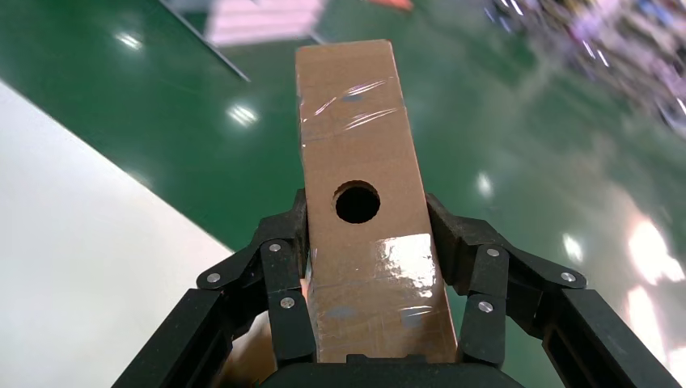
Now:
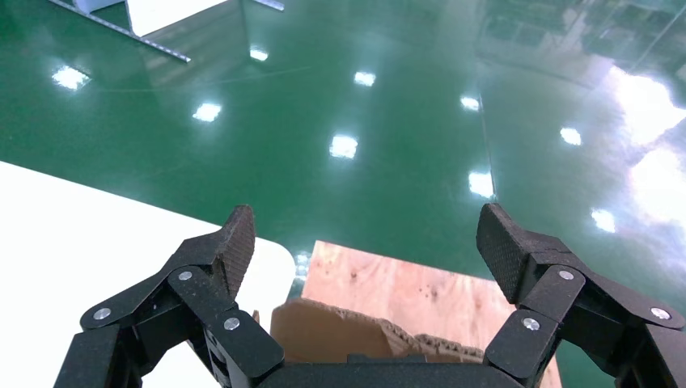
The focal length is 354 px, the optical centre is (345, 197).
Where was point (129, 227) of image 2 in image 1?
[152, 204]
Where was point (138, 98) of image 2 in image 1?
[192, 97]
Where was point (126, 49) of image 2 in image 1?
[195, 52]
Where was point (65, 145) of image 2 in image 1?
[123, 119]
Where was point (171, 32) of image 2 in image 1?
[239, 50]
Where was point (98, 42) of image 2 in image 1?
[175, 38]
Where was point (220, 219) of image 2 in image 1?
[224, 221]
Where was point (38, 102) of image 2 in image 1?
[113, 76]
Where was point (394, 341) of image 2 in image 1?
hidden
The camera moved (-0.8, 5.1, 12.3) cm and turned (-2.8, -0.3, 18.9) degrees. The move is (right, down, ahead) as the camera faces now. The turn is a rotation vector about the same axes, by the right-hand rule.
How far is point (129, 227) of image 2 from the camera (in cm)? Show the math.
Same point in image 1: (152, 204)
Lens distortion: small
With the camera's turn undone = (152, 204) rotated by (2.8, 0.3, -18.9) degrees = (165, 248)
Shift in x = 165 - 129 = 36 px
Pixels from centre = 165 - 345 = -180 px
Depth = (focal length * move right - pixels from centre * move ahead) / shift = (354 * (-0.8) - (-180) * 12.3) / 36 = (-283.2 - (-2214)) / 36 = 1930.8 / 36 = 53.6 cm
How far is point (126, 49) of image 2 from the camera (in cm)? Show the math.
Same point in image 1: (195, 52)
Lens distortion: small
With the camera's turn undone = (195, 52) rotated by (2.8, 0.3, -18.9) degrees = (152, 90)
Shift in y = 90 - 49 = 41 px
Pixels from centre = 90 - 197 = -107 px
Depth = (focal length * move down - pixels from centre * move ahead) / shift = (354 * 5.1 - (-107) * 12.3) / 41 = (1805.4 - (-1316.1)) / 41 = 3121.5 / 41 = 76.1 cm
